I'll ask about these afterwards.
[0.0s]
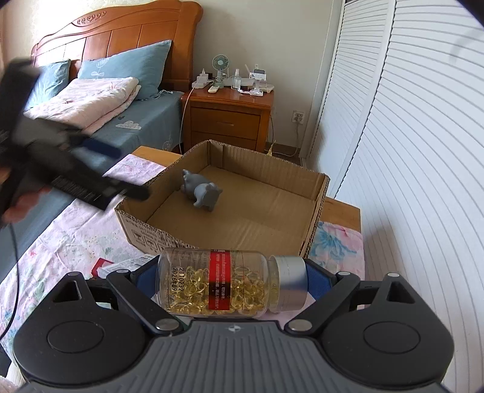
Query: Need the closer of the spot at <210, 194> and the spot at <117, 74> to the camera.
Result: spot at <210, 194>
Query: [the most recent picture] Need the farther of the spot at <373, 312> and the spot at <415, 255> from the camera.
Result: spot at <415, 255>
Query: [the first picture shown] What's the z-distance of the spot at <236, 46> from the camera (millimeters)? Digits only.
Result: 1158
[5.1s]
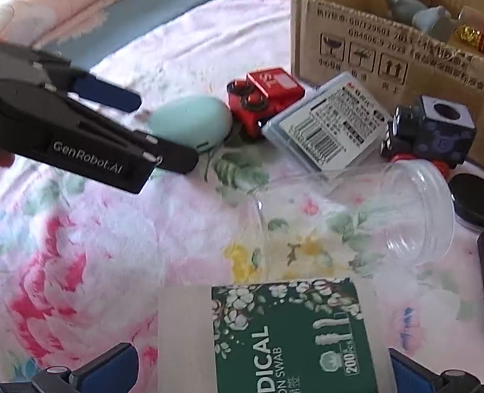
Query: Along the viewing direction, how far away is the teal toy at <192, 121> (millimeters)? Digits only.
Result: 236
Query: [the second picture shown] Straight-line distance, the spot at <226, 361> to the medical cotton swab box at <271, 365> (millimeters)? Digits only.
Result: 15
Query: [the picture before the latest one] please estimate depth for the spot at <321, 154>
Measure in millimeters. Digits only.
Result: 1211
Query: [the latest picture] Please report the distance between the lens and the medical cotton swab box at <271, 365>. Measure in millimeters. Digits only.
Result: 114
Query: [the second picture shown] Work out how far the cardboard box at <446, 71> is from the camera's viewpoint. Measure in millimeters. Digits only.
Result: 206
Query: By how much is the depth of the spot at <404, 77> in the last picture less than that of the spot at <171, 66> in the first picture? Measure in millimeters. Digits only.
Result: 891
